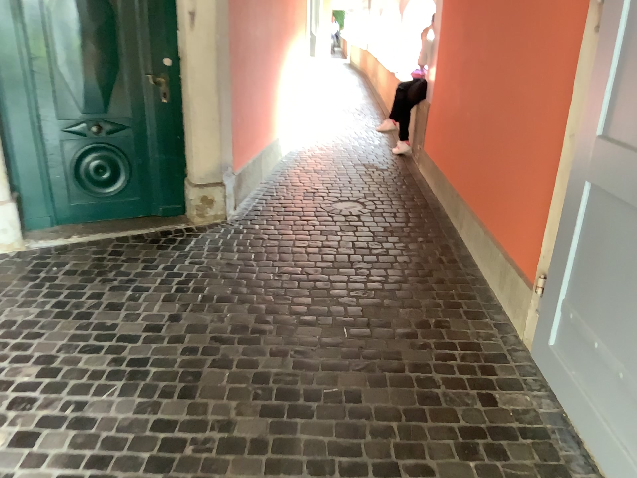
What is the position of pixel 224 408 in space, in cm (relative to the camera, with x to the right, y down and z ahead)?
(-34, 65, 202)

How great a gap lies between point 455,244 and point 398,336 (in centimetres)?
114

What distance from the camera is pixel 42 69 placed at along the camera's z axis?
10.5ft

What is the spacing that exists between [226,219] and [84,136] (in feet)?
3.50

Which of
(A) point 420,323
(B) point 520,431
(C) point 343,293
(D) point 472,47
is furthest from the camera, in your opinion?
(D) point 472,47

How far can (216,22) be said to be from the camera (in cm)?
335

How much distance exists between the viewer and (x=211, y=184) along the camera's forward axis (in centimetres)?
366

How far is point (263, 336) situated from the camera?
2457 mm

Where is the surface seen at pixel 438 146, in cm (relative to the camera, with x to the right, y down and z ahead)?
(103, -76, 436)

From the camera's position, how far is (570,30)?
209cm

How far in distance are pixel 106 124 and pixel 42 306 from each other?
1352 millimetres

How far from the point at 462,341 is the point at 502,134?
1.14 m

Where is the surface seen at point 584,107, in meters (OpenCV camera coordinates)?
(0.97, -0.47, 1.88)

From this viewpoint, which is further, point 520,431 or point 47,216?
point 47,216

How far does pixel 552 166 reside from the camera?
222 cm

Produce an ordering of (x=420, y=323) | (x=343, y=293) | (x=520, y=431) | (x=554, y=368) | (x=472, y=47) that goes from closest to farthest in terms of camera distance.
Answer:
(x=520, y=431) < (x=554, y=368) < (x=420, y=323) < (x=343, y=293) < (x=472, y=47)

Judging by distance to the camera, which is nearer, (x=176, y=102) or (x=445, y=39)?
(x=176, y=102)

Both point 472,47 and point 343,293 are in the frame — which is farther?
point 472,47

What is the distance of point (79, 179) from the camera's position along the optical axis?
3525mm

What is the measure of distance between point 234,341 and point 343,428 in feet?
2.34

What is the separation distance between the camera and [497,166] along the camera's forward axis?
9.51 feet

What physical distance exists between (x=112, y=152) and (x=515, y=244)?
2605mm

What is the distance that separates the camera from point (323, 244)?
3400mm
